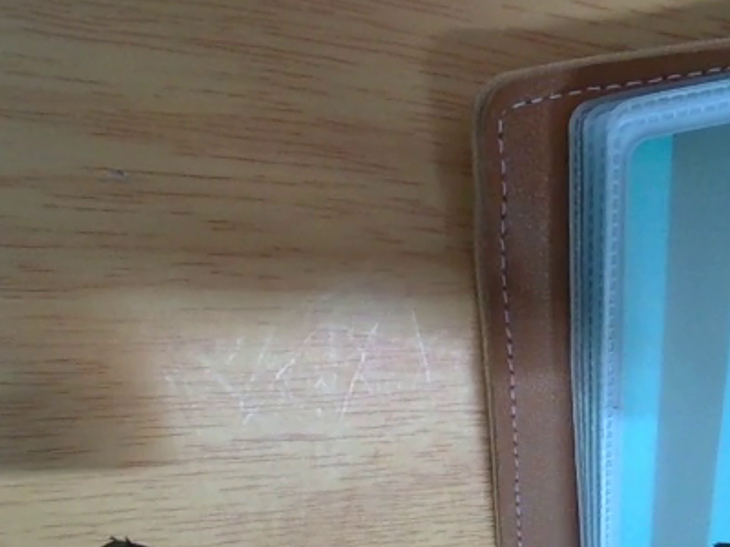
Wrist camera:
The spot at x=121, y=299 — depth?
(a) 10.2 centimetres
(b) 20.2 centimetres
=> a
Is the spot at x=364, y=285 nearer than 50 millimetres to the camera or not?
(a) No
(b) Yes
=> a
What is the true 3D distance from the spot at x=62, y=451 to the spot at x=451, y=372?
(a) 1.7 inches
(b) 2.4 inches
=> b
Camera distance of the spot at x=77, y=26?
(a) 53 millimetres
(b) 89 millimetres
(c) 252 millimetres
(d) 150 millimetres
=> b
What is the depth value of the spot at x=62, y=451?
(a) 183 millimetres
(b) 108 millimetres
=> b
